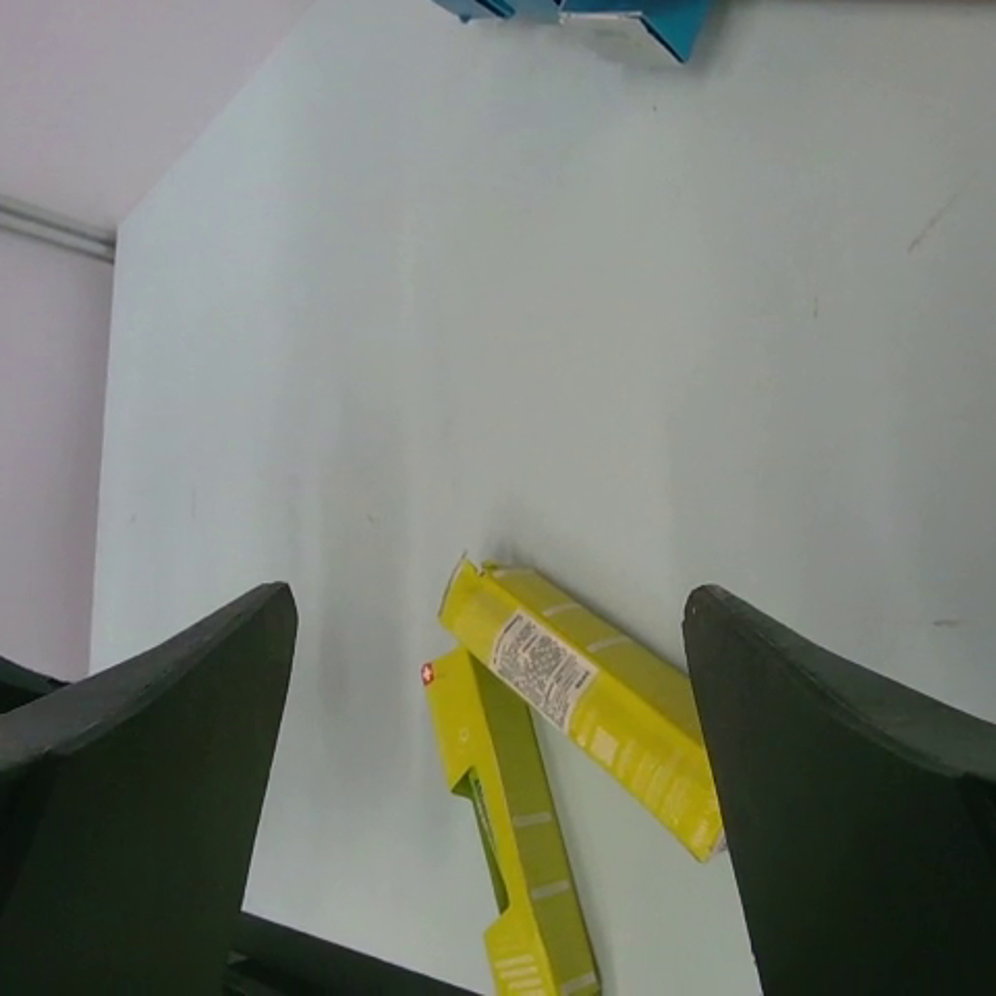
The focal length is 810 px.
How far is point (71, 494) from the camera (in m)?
0.903
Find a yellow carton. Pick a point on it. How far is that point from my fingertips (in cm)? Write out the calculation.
Where the fingertips would meet: at (488, 596), depth ≈ 14.9 cm
Yellow carton: at (621, 704), depth ≈ 31.3 cm
Forward = object depth - fingertip depth = 31.3 - 14.9 = 16.4 cm
Right of the fingertips ≈ 5.0 cm
Down from the fingertips ≈ 6.0 cm
Total distance = sqrt(forward^2 + right^2 + down^2) = sqrt(16.4^2 + 5.0^2 + 6.0^2) = 18.2 cm
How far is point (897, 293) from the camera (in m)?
0.292
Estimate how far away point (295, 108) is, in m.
0.654
